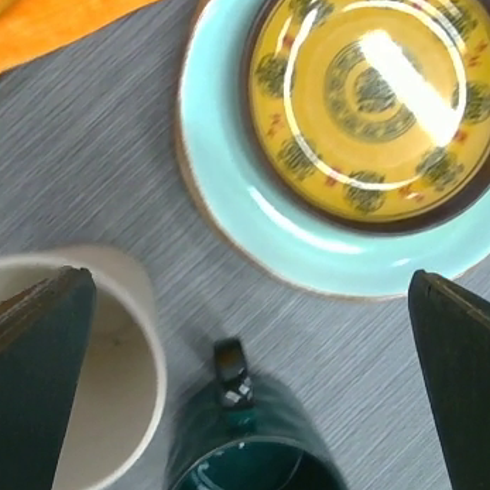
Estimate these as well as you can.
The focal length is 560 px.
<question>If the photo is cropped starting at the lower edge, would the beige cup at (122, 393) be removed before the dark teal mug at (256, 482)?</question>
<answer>No</answer>
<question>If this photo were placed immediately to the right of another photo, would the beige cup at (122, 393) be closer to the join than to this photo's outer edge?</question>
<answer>Yes</answer>
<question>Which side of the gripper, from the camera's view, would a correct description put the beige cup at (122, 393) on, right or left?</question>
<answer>Left</answer>
